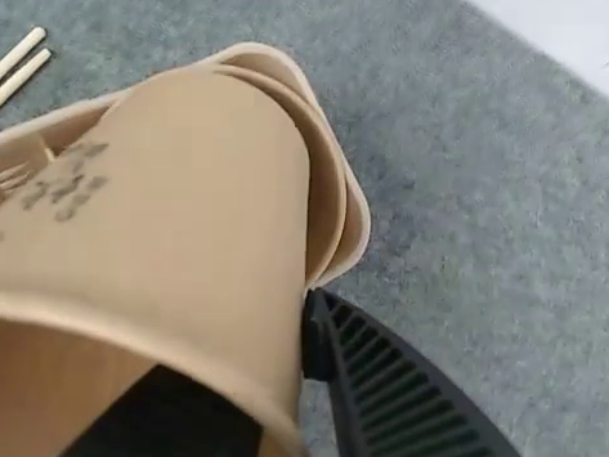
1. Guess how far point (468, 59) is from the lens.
42.4 cm or so.
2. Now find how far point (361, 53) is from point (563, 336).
Around 25.0 cm.
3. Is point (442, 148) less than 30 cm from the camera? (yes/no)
No.
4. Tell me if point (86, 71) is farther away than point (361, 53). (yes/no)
No.
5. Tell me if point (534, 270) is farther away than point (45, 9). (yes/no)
Yes.
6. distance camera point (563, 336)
The depth is 41.4 cm.
